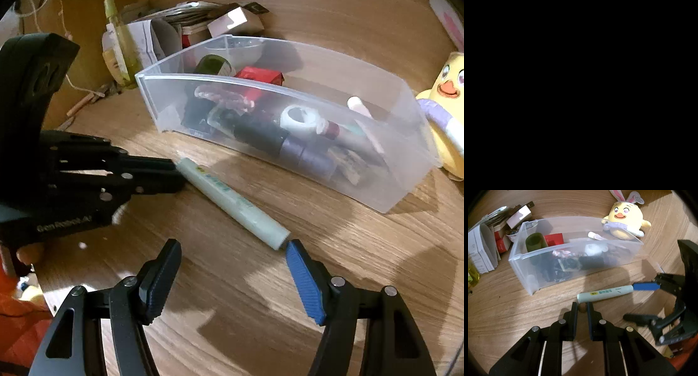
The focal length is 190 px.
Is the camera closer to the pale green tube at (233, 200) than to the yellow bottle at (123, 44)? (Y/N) Y
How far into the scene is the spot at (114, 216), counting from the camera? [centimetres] 15.2 centimetres
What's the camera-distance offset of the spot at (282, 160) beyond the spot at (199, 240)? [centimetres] 2.1 centimetres
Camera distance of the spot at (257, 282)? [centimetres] 11.3 centimetres
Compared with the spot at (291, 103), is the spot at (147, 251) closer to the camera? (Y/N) N
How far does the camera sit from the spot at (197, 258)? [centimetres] 12.5 centimetres
